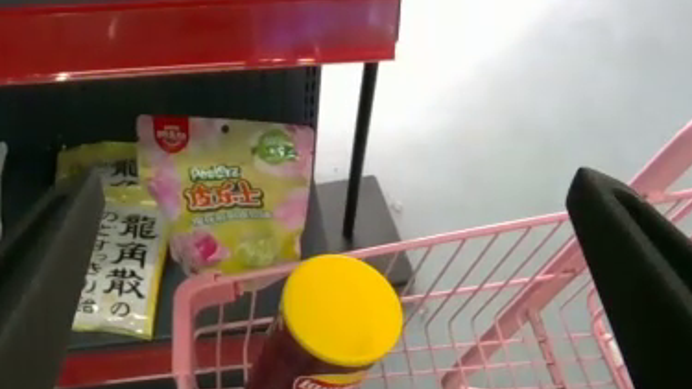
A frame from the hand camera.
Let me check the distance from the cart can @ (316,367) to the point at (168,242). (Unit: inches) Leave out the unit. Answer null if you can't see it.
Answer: 15.7
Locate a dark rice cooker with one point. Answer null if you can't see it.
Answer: null
